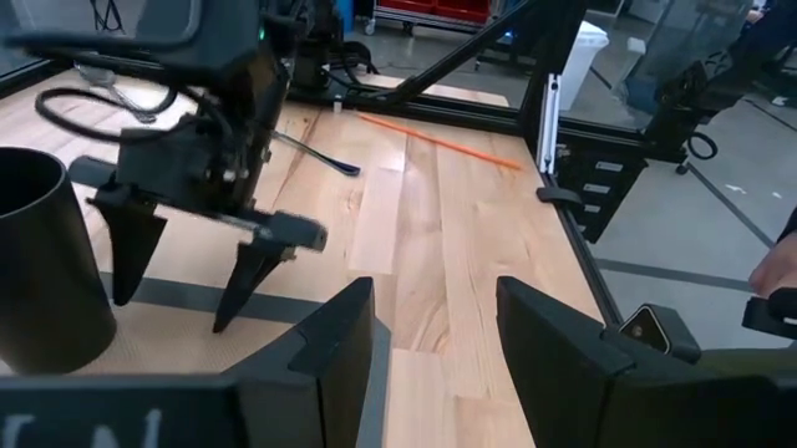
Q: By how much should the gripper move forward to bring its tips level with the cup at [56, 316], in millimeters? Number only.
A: 108
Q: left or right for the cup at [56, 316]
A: left
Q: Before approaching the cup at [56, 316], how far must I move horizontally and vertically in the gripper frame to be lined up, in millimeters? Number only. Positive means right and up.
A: (-217, -76)
